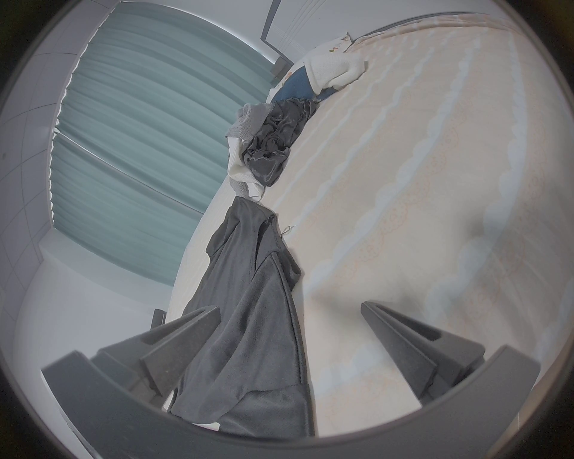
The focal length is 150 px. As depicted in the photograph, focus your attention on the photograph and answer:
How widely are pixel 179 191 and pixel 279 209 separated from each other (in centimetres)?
165.8

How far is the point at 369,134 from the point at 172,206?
6.198 ft

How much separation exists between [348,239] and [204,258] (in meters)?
0.56

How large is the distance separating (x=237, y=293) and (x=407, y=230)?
22.8 centimetres

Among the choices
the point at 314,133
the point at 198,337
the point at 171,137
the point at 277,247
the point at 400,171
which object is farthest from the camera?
the point at 171,137

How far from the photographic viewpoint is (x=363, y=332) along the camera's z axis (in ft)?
0.28

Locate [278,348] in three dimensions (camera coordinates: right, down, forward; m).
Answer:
(-0.008, 0.107, 0.119)

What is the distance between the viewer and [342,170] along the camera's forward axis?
168 mm

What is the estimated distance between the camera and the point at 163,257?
5.819ft

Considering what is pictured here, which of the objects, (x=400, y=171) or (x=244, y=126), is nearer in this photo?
(x=400, y=171)

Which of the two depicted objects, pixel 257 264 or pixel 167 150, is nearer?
pixel 257 264

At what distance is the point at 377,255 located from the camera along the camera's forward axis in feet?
0.33

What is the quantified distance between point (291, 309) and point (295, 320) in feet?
0.03

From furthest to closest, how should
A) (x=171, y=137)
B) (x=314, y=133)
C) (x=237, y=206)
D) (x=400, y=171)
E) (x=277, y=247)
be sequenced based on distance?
1. (x=171, y=137)
2. (x=237, y=206)
3. (x=314, y=133)
4. (x=277, y=247)
5. (x=400, y=171)

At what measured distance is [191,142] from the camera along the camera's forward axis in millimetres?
1198

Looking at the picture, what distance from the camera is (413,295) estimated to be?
72 millimetres

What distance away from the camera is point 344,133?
0.643ft

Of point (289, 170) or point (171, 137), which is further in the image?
point (171, 137)

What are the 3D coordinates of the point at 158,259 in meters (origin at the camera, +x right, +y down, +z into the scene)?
(-1.798, 0.416, 1.770)

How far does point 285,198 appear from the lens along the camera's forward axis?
244 millimetres

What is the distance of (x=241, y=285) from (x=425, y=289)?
22.1 cm

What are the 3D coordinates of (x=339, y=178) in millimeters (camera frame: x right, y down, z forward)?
(60, -59, 167)

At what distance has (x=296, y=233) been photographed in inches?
7.26
